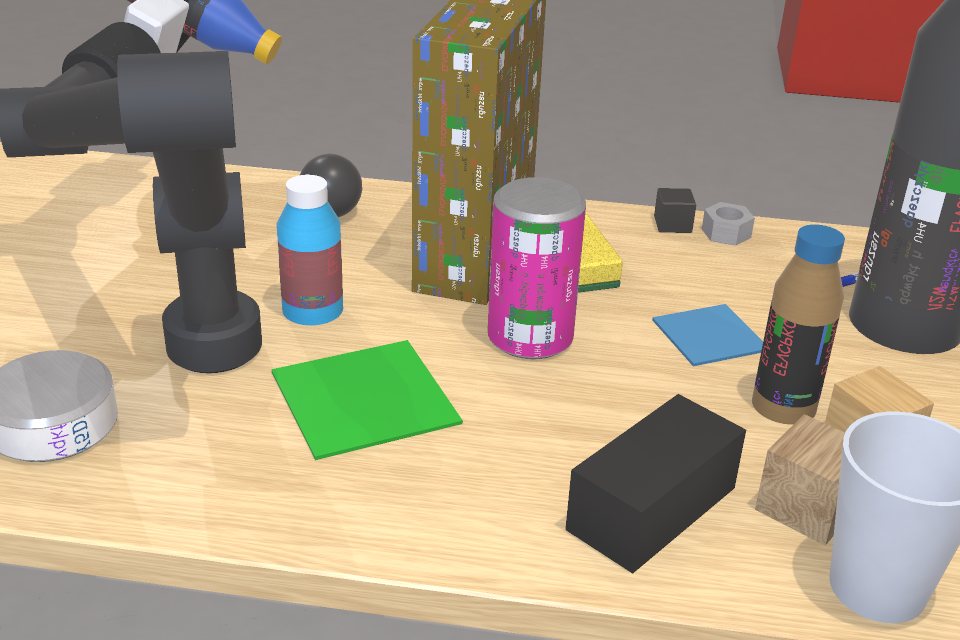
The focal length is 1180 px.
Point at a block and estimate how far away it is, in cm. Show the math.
Location: (803, 479)
Endpoints: (792, 528), (816, 420)
Apparent size = √((816 - 792)² + (528 - 420)²) = 111 px
Physical size ≈ 6.9 cm
Depth = focal length · physical size / apparent size = 1180 · 6.9 / 111 = 73.4 cm
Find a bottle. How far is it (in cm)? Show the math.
Location: (801, 328)
Endpoints: (779, 422), (824, 225)
Apparent size = √((824 - 779)² + (422 - 225)²) = 202 px
Physical size ≈ 14.4 cm
Depth = focal length · physical size / apparent size = 1180 · 14.4 / 202 = 84.1 cm
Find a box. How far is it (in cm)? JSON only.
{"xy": [470, 135], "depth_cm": 86.8}
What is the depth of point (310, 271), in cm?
88.5
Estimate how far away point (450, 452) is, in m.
0.789
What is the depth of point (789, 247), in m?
1.041
